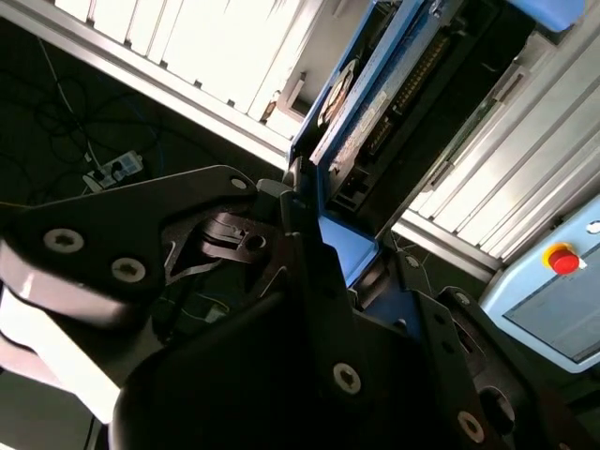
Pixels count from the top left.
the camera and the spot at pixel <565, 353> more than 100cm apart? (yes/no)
No.

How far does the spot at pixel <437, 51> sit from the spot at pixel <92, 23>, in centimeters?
The distance is about 39.4cm.

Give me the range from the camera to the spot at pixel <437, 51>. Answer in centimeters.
Depth: 11.4cm.

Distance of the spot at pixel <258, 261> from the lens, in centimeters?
Maybe 11.2cm.

